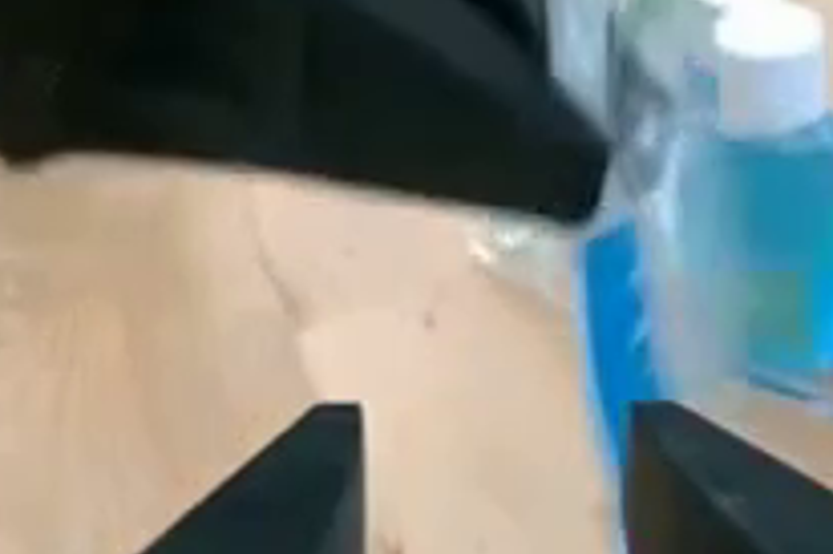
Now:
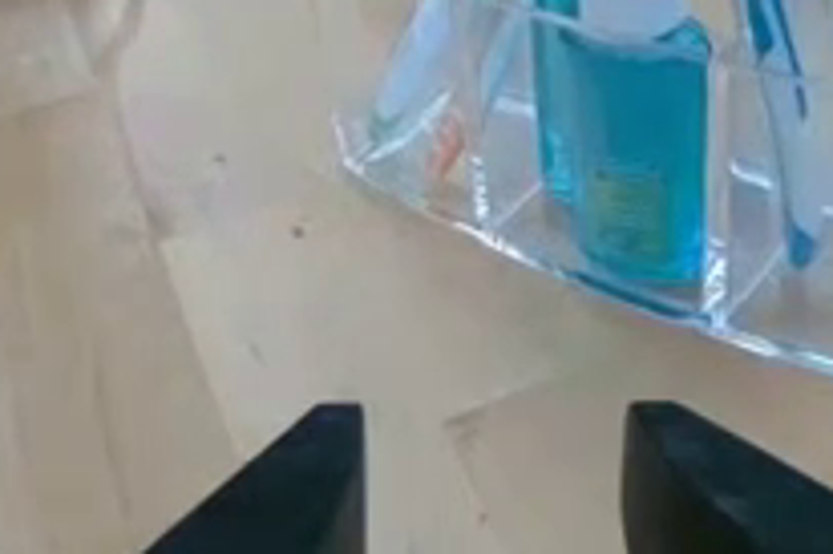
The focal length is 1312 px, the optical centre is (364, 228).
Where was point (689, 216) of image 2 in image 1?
[830, 304]
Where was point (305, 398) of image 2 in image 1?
[447, 486]
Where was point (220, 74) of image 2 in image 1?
hidden
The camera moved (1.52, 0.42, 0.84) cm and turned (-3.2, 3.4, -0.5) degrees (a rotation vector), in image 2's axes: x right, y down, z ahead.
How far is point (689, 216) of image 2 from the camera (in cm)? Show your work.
In image 1: (830, 304)
Lens distortion: small
Without the rotation = (830, 304) rotated by (3.2, -3.4, 0.5) degrees = (743, 234)
Shift in x = 743 - 689 = 54 px
Pixels from centre = 743 - 364 = 379 px
Depth = (focal length · move right - pixels from centre · move ahead) / shift = (1312 · 1.52 - 379 · 0.84) / 54 = (1994.24 - 318.36) / 54 = 1675.88 / 54 = 31.0 cm
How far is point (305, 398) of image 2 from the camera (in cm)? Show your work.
In image 1: (447, 486)
Lens distortion: small
Without the rotation = (447, 486) rotated by (3.2, -3.4, 0.5) degrees = (367, 411)
Shift in x = 367 - 305 = 62 px
Pixels from centre = 367 - 364 = 3 px
Depth = (focal length · move right - pixels from centre · move ahead) / shift = (1312 · 1.52 - 3 · 0.84) / 62 = (1994.24 - 2.52) / 62 = 1991.72 / 62 = 32.1 cm
